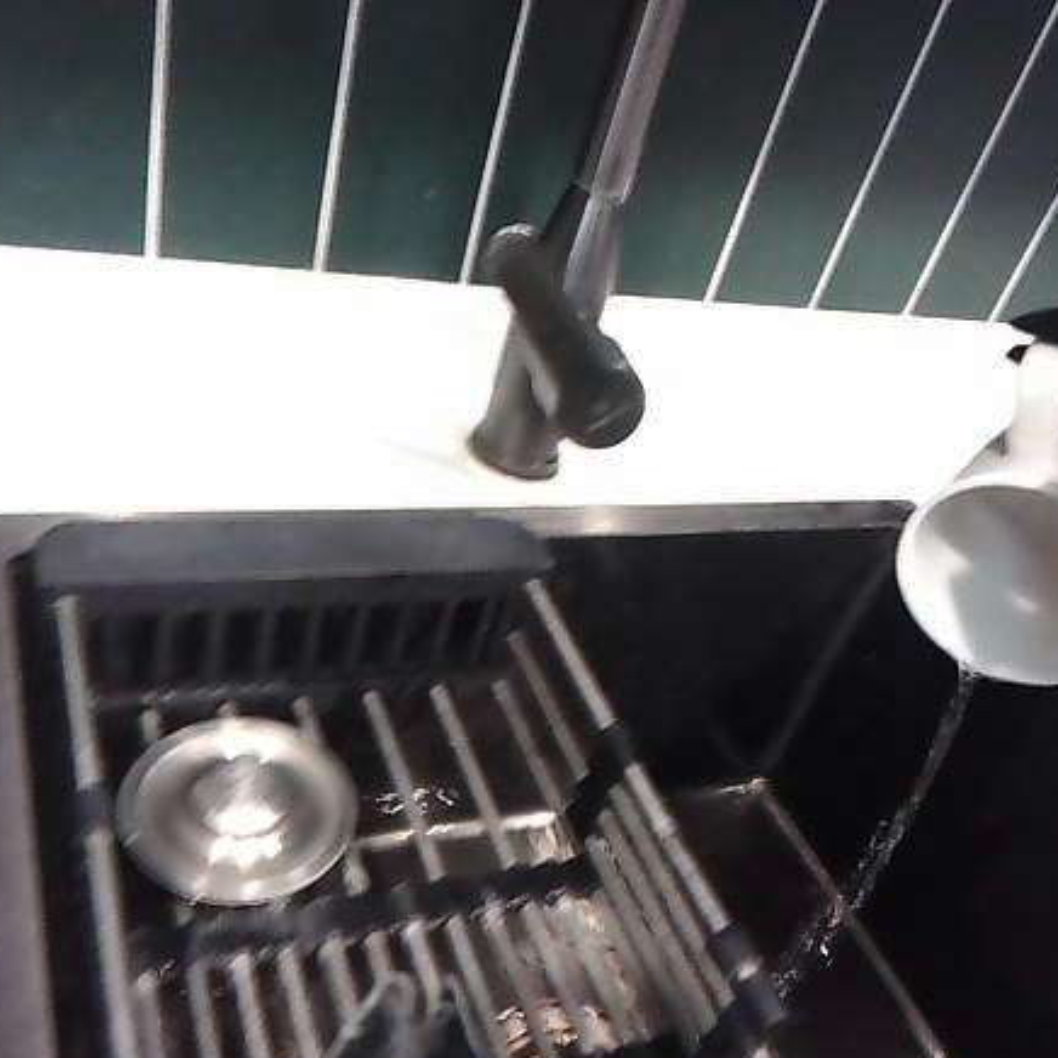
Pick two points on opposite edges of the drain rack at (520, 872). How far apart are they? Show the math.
True size: about 20.1 cm
Opposite edges: (86, 889), (700, 870)
Size in the image = sqrt((700 - 86)^2 + (889 - 870)^2) = 614 px
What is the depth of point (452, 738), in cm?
49.2
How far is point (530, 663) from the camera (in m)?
0.494
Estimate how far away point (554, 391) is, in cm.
46.3
